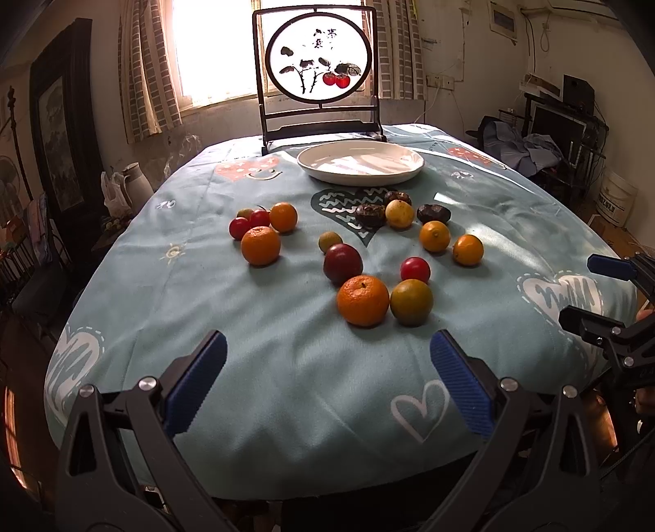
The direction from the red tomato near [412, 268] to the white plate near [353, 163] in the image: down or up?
Up.
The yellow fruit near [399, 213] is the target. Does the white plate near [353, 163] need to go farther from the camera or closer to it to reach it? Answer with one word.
Closer.
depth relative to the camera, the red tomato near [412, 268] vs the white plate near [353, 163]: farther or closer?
Closer.
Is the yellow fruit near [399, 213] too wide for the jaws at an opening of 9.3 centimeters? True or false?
False.
